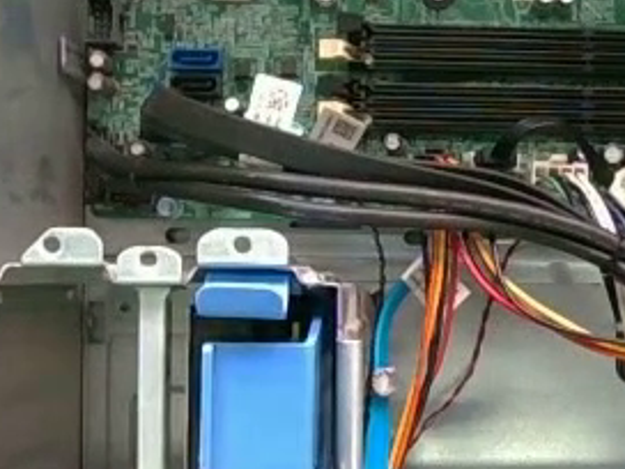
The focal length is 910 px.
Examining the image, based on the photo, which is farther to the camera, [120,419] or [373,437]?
[120,419]

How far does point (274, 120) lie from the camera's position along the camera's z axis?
25.3 centimetres

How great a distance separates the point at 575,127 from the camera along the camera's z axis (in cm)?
29.1

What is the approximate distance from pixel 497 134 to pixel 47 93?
0.479ft

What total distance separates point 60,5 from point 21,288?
93mm

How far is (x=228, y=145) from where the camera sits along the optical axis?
25.7 centimetres

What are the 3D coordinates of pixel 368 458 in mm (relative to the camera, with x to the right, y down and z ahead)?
(16, 62, 251)

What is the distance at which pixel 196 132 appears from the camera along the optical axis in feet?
0.852

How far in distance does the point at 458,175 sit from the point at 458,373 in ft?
0.336

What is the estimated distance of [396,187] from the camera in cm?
24.9

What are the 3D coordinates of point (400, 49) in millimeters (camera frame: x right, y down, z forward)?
(31, -63, 313)

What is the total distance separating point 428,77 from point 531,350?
0.106 meters

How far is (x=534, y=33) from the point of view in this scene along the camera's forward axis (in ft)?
1.022

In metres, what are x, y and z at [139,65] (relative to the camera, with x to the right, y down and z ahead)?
(-0.058, -0.058, 0.328)

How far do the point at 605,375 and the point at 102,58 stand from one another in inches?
8.24

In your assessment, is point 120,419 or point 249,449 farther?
point 120,419

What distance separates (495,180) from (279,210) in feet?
0.207

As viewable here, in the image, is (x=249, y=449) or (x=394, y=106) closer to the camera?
(x=249, y=449)

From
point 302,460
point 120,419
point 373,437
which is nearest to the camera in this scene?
point 302,460

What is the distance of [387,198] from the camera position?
0.814ft

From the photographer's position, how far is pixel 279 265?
0.176 metres

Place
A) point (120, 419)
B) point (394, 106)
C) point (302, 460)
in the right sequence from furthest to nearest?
point (120, 419) → point (394, 106) → point (302, 460)

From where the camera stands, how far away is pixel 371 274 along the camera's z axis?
307 millimetres
